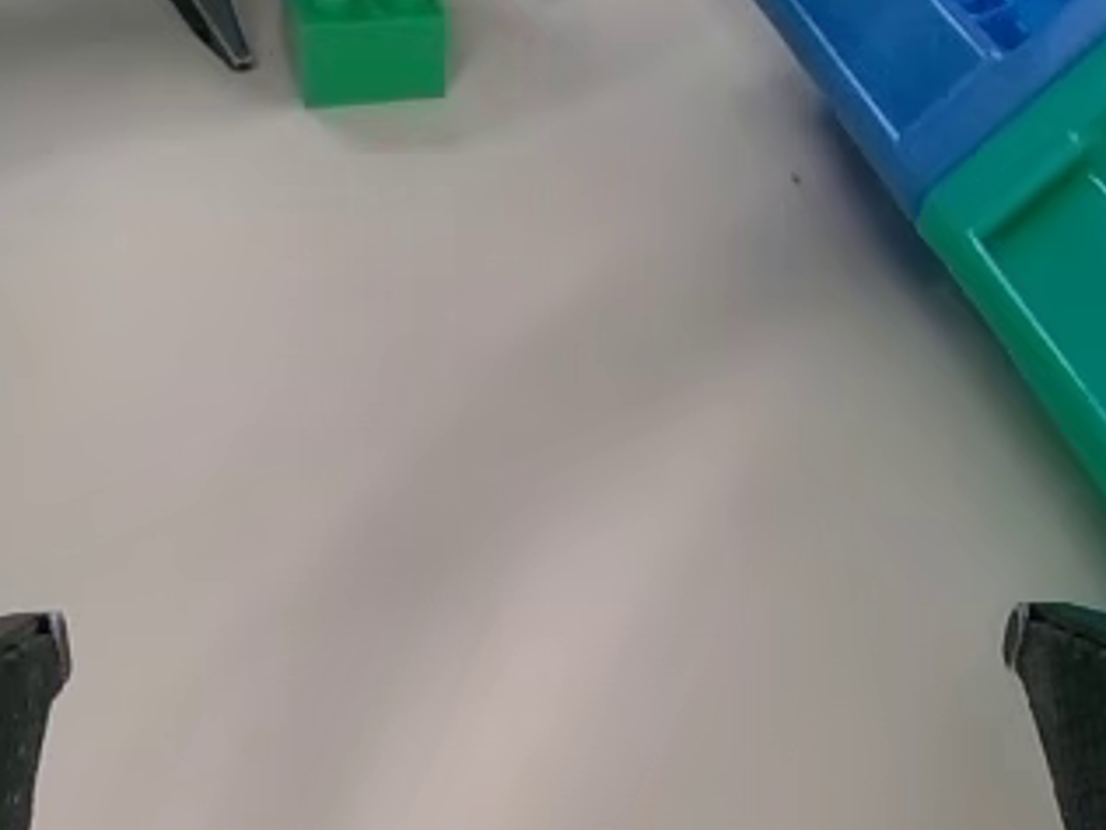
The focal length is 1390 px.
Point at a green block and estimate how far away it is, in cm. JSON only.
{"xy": [365, 19], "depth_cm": 28.4}
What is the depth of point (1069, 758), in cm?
9.5
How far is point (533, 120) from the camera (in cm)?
30.3
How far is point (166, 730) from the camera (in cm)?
19.6
